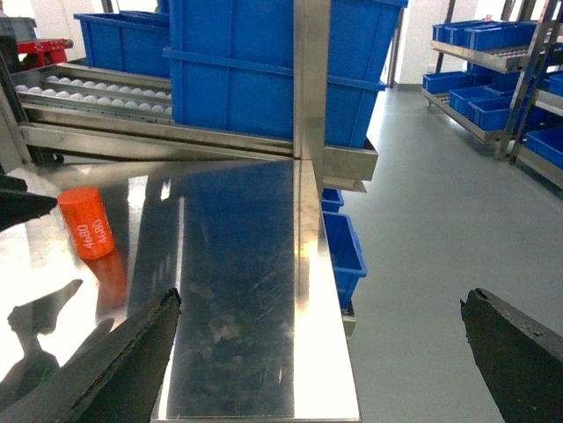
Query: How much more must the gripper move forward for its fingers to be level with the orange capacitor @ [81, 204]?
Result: Still 28.5 cm.
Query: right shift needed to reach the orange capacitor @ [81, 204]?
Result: Nope.
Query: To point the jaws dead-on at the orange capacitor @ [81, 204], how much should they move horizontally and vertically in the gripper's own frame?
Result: Move the gripper 26.1 cm to the left and 12.2 cm down.
